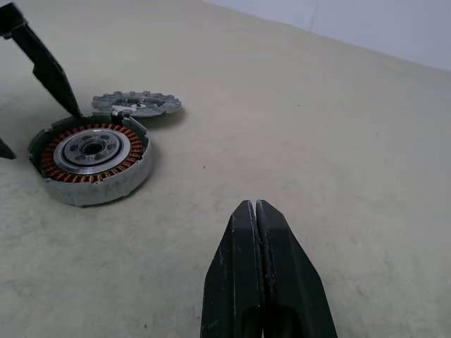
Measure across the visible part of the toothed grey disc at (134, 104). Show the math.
Physical span ≈ 8.3 cm
Opposite edges: (91, 104), (181, 104)
Span in pixels = 181 - 91 = 90 px
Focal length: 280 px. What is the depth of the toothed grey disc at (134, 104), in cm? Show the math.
Distance = focal length * physical span / span in pixels = 280 * 8.3 / 90 = 25.8 cm
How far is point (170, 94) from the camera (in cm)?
31.3
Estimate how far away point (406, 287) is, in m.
0.162
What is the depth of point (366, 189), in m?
0.223
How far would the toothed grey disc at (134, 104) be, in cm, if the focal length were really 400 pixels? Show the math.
Distance = focal length * physical span / span in pixels = 400 * 8.3 / 90 = 36.9 cm
